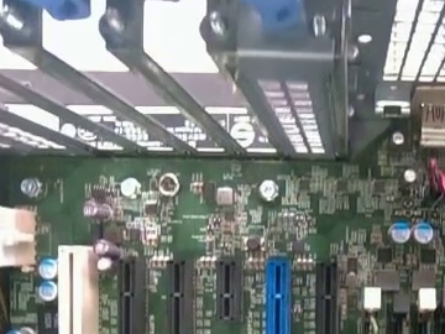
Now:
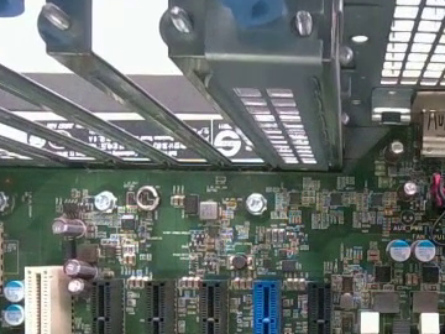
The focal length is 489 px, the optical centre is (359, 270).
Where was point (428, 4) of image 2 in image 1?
[423, 9]
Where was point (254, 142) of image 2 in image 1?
[270, 132]
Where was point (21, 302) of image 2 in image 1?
[54, 279]
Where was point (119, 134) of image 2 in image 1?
[150, 125]
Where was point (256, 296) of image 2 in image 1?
[268, 273]
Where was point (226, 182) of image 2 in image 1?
[241, 170]
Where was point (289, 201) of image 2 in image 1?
[299, 187]
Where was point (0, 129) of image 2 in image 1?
[45, 120]
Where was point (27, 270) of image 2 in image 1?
[61, 249]
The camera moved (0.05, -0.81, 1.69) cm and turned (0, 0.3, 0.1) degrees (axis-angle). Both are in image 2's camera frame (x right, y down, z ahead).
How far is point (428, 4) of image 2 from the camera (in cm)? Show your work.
Match in image 1: (423, 9)
Lens distortion: small
Corrected for the turn = (423, 9) rotated by (0, -0.3, -0.1) degrees = (420, 9)
Shift in x = 420 − 428 = -8 px, too small to triangulate
Depth ≈ 10.3 cm
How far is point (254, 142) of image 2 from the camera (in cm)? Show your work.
Match in image 1: (270, 132)
Lens distortion: small
Corrected for the turn = (270, 132) rotated by (0, -0.3, -0.1) degrees = (267, 132)
Shift in x = 267 − 254 = 13 px
Pixels from centre = 267 − 359 = -92 px
Depth = (focal length × move right − pixels from centre × move ahead) / shift = (489 × 0.05 − (-92) × 1.69) / 13 = (24.45 − (-155.48)) / 13 = 179.93 / 13 = 13.8 cm
